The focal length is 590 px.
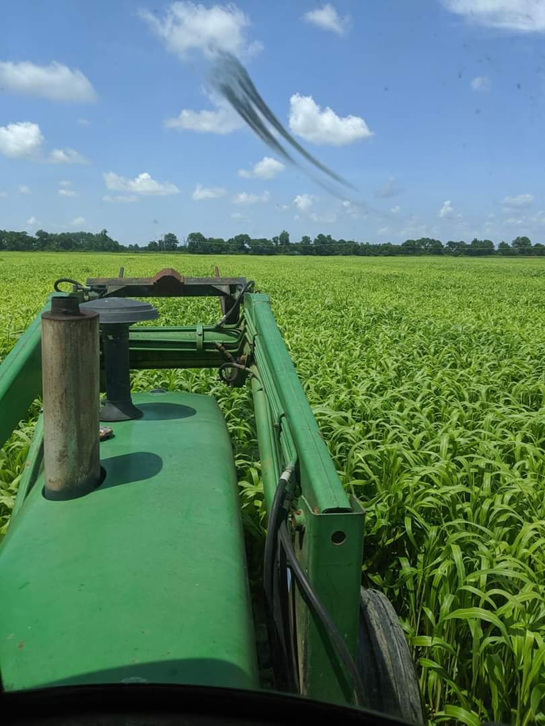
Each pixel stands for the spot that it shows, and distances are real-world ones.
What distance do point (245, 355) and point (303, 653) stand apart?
1815mm

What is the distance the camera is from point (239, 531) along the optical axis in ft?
5.37

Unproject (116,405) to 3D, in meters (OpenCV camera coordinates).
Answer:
(-0.62, 0.17, 2.32)

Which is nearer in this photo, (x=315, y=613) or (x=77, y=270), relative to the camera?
(x=315, y=613)

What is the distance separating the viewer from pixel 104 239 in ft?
207

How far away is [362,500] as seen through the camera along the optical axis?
3.15m

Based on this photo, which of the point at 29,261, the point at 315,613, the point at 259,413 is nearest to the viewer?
the point at 315,613

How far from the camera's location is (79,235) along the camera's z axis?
64.1 metres

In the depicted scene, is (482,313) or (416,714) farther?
(482,313)

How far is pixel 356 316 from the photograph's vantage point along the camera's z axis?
9.90 metres

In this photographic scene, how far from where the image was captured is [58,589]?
1255mm

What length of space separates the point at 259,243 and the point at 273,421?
187 feet

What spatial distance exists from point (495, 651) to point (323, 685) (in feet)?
3.59

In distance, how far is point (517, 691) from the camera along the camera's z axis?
6.74 feet

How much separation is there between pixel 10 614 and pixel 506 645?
172cm

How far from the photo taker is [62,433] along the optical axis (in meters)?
1.39

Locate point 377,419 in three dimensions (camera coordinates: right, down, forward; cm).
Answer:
(77, 42, 434)

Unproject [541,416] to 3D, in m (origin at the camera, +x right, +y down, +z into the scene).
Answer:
(1.90, 0.38, 4.14)

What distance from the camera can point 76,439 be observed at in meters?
1.42

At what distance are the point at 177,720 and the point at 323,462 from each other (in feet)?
2.86

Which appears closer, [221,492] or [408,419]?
[221,492]

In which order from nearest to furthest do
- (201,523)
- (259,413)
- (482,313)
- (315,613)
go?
(315,613) < (201,523) < (259,413) < (482,313)

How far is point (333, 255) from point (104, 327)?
197 feet
